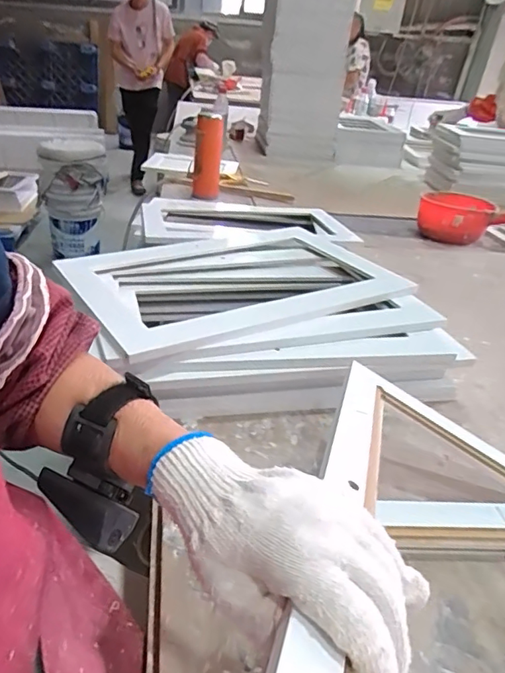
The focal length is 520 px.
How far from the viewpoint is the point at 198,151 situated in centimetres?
133.4

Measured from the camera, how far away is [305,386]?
1.962ft

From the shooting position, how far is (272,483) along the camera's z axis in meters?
0.27

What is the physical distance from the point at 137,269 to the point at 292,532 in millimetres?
539

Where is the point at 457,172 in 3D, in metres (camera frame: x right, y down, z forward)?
(0.592, -0.481, 1.580)

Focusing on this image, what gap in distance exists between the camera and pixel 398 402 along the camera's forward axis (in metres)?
0.51

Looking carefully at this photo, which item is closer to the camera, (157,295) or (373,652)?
(373,652)

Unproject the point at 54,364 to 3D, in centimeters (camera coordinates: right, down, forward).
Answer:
(-12.8, 1.8, 32.4)

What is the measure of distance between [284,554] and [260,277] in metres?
0.57

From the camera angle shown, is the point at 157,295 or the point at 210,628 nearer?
the point at 210,628

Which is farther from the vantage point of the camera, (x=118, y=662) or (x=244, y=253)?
(x=244, y=253)

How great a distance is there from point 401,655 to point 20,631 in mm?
165

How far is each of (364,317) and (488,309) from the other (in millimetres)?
404

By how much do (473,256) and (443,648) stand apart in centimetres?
91.5

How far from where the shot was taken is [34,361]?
312mm

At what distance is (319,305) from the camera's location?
2.170 feet

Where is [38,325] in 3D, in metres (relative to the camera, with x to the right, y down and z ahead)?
(-0.131, -0.007, 0.306)

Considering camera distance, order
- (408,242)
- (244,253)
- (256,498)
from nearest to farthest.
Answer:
(256,498) < (244,253) < (408,242)

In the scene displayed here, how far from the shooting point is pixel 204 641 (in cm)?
36.7

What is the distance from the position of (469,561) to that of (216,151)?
3.585 ft

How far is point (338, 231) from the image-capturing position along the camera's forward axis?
1107 mm

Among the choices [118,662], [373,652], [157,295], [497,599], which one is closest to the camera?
[373,652]

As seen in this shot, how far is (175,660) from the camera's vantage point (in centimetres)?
35.3
